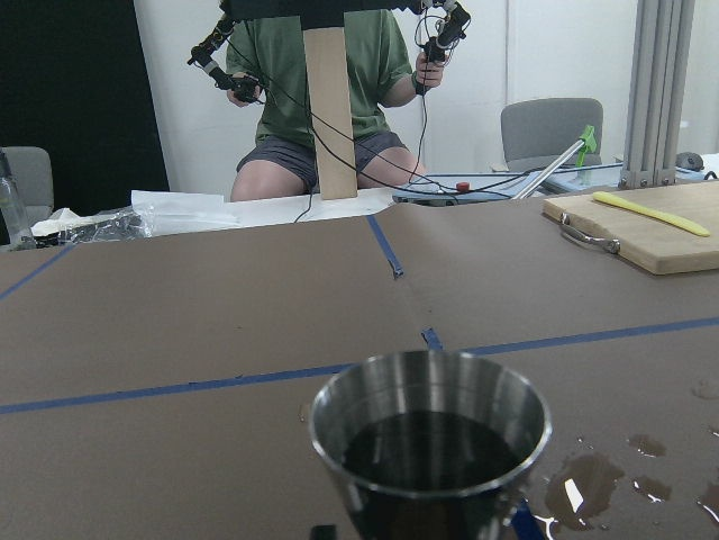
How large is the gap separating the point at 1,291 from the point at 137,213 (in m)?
0.504

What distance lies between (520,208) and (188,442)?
1.748 ft

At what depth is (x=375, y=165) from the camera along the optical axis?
4.997ft

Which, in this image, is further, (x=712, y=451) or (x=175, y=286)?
(x=175, y=286)

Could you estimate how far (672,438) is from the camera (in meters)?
0.261

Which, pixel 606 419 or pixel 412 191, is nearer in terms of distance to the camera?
pixel 606 419

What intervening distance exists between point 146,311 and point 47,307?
0.110 meters

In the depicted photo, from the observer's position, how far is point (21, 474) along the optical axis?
277 millimetres

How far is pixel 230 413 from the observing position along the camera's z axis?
313 millimetres

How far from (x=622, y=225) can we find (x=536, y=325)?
22.0 cm

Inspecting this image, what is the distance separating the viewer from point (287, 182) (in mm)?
1480

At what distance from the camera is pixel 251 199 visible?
4.658 feet

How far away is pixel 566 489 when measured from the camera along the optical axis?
23.6cm

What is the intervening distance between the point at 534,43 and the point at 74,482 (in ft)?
8.998

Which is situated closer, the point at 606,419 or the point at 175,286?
the point at 606,419

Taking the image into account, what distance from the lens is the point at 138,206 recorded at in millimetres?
1056

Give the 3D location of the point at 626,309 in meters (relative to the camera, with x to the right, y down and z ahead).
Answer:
(0.202, 0.028, 0.396)

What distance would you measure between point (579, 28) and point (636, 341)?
263.8cm

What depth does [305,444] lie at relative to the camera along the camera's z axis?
0.919ft

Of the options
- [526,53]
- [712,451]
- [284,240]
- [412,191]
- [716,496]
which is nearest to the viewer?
[716,496]

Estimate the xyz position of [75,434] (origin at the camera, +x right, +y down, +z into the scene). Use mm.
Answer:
(-167, 95, 306)

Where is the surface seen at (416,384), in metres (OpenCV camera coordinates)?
(0.016, 0.032, 0.150)

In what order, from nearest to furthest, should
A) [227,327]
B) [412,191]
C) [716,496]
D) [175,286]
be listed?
1. [716,496]
2. [227,327]
3. [175,286]
4. [412,191]
